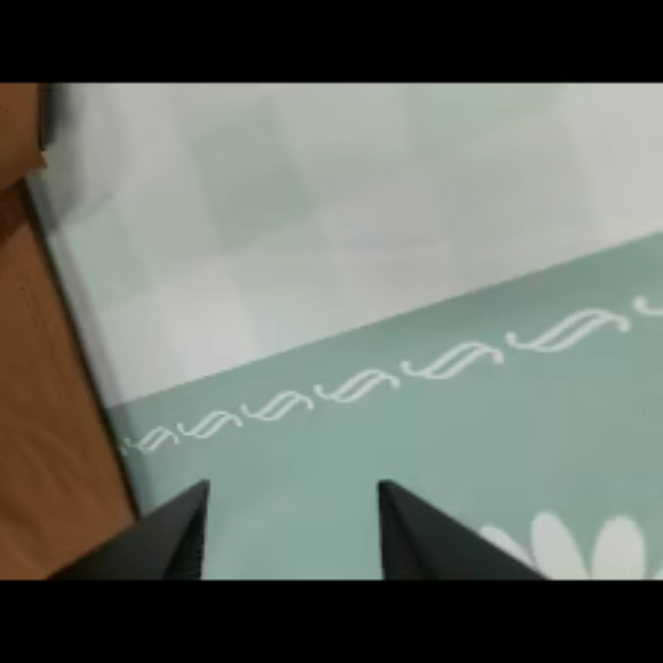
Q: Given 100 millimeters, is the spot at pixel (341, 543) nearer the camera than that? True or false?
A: False.
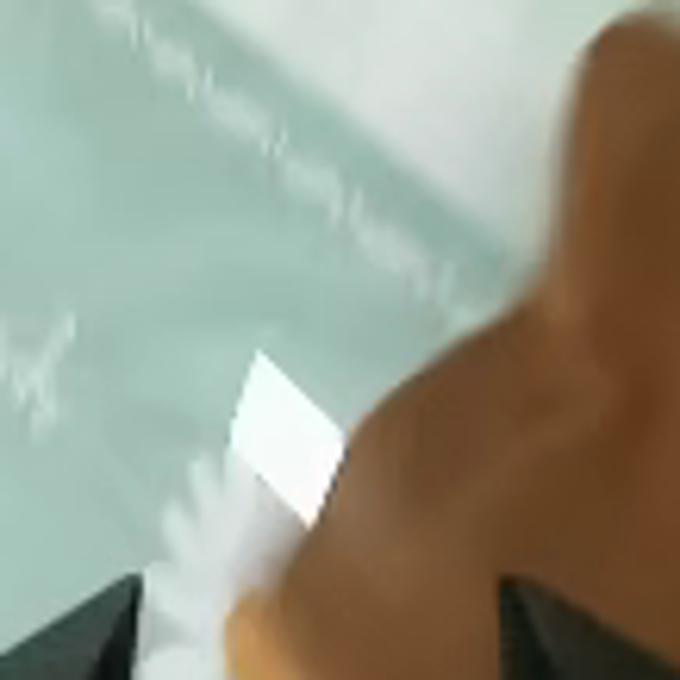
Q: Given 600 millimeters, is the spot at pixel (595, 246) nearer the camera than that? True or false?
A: True.
